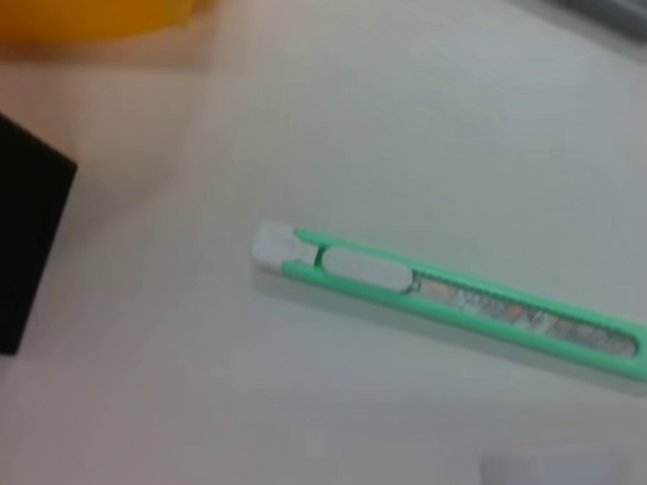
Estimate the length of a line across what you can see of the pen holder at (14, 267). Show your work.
Real span ≈ 7.8 cm
Edge pixels: (14, 123), (14, 353)
Apparent span = 353 - 123 = 230 px
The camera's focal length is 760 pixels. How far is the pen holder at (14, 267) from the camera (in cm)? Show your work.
Distance = focal length · real span / apparent span = 760 · 7.8 / 230 = 25.8 cm
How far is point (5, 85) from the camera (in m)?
0.293
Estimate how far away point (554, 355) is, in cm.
22.6
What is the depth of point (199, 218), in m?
0.261
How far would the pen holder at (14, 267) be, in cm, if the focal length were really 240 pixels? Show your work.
Distance = focal length · real span / apparent span = 240 · 7.8 / 230 = 8.1 cm
